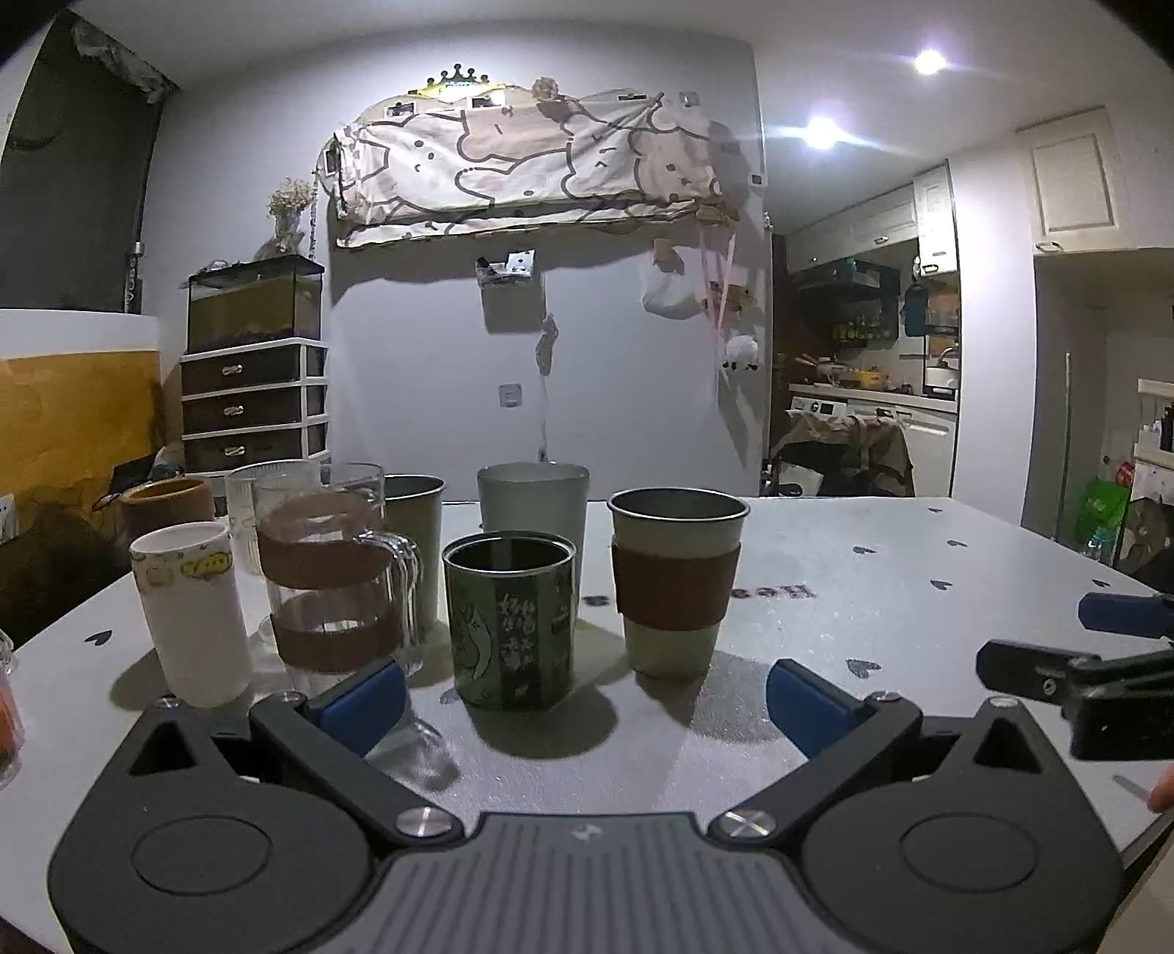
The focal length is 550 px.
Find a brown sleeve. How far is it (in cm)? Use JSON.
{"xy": [677, 580], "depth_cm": 30.3}
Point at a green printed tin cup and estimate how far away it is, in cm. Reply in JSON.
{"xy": [511, 619], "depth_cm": 28.0}
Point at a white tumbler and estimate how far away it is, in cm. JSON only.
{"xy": [192, 613], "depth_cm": 24.3}
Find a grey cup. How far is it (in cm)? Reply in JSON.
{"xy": [532, 500], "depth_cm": 35.1}
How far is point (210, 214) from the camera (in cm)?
105.2
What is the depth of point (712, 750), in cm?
26.0
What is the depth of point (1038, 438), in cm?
140.3
